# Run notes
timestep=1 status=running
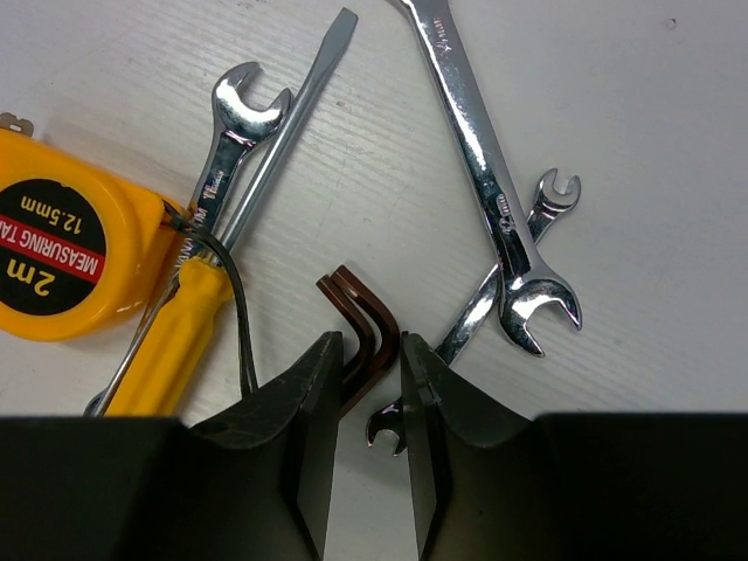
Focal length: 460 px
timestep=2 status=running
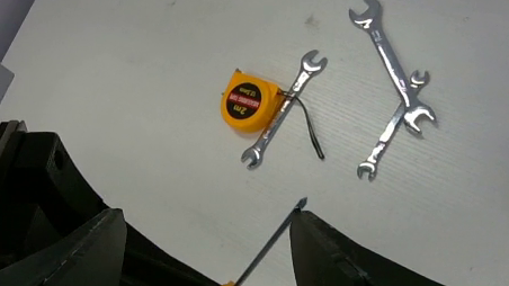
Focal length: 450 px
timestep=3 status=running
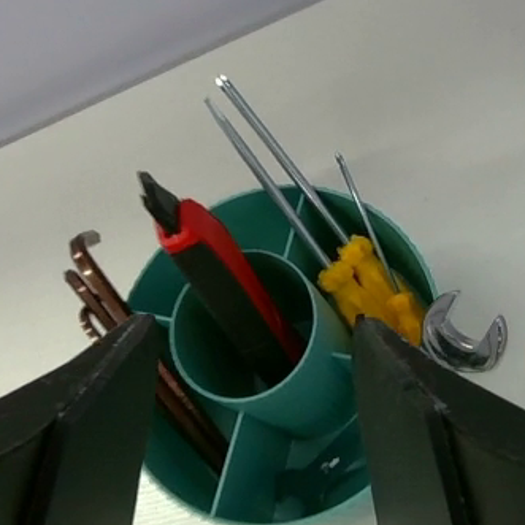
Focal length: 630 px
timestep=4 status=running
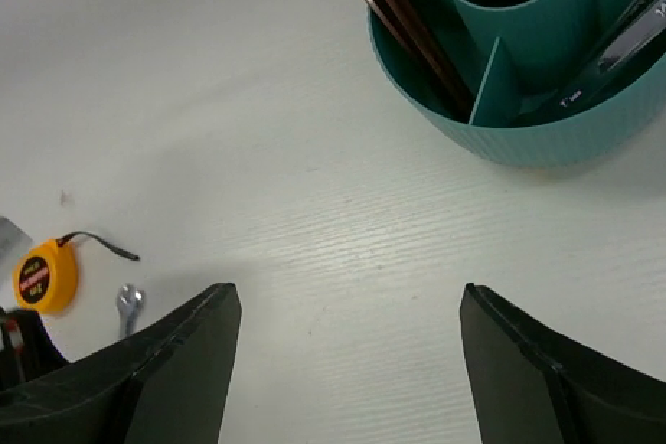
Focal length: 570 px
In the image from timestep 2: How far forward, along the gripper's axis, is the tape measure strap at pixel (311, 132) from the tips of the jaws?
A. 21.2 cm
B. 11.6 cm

A. 21.2 cm

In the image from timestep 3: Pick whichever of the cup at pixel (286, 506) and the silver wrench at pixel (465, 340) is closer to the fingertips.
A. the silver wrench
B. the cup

A. the silver wrench

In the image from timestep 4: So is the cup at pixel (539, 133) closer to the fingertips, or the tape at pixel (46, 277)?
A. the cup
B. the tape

A. the cup

